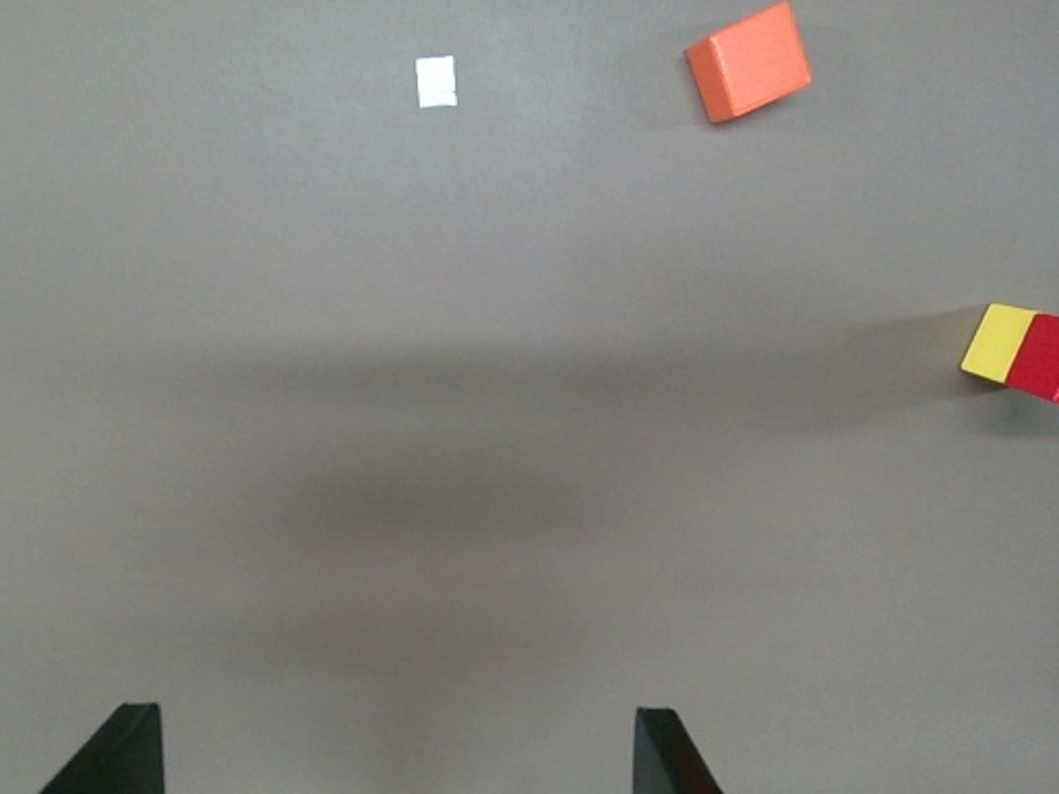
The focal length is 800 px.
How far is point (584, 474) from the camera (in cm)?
59.0
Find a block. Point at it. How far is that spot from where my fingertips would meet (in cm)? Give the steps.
Where the fingertips would meet: pixel (400, 725), depth ≈ 16.4 cm
Block: pixel (749, 63), depth ≈ 47.5 cm
Forward = object depth - fingertip depth = 47.5 - 16.4 = 31.1 cm
Right of the fingertips ≈ 18.9 cm
Down from the fingertips ≈ -27.7 cm
Distance = √(forward² + right² + down²) = √(31.1² + 18.9² + (-27.7)²) = 45.7 cm
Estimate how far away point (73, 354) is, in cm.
56.4
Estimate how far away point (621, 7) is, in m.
0.499
